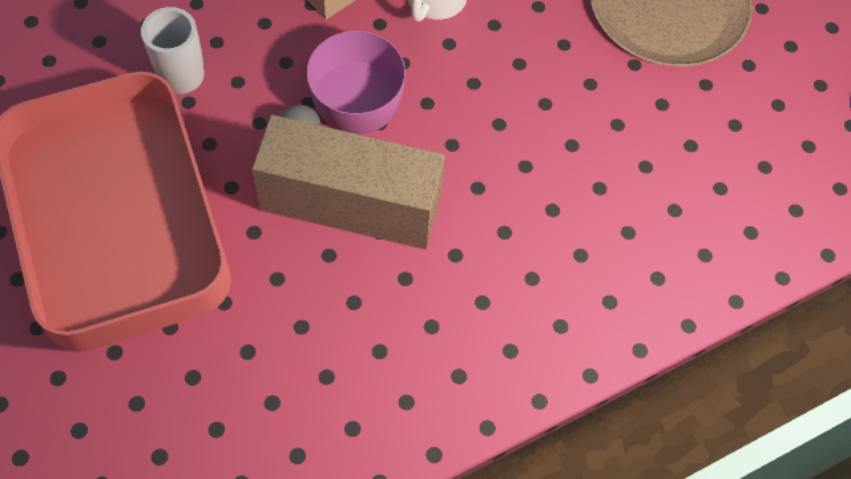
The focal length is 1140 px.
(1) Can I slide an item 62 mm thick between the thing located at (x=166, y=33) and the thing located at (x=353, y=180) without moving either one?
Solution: yes
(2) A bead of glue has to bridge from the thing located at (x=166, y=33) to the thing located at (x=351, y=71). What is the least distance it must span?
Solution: 112 mm
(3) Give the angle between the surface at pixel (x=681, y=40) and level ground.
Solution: 0°
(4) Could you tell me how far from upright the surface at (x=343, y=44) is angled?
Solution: 5°
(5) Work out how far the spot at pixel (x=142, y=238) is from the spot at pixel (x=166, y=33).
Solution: 218 mm
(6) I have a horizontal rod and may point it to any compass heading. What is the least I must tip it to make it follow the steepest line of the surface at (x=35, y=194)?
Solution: 0°
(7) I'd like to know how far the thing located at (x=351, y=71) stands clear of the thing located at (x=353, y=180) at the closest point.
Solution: 41 mm
